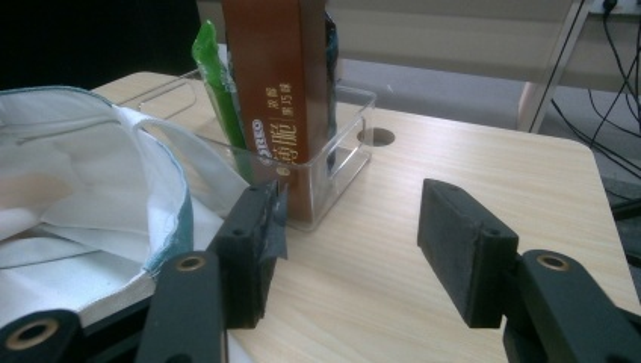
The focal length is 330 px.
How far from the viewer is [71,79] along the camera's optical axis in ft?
3.833

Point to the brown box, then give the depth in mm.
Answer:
(278,91), 233 mm

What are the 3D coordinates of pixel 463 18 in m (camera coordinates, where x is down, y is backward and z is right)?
(-0.648, -1.293, 0.566)

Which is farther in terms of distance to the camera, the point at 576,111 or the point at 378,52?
the point at 576,111

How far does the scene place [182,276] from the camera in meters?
0.062

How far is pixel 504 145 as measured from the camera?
1.335ft

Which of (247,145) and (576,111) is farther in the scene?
(576,111)

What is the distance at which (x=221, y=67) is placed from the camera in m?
0.249

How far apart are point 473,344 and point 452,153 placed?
238 mm

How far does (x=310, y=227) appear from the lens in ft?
0.993

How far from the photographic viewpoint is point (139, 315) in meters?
0.063

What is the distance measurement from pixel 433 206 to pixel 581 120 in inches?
79.25

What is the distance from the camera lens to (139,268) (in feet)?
0.882

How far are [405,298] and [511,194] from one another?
0.176 meters

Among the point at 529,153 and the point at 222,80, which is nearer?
the point at 222,80

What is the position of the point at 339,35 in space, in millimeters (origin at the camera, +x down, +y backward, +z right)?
(-695, -1551, 91)

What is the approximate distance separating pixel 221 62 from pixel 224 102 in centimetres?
3.0

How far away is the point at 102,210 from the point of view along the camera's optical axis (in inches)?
12.35
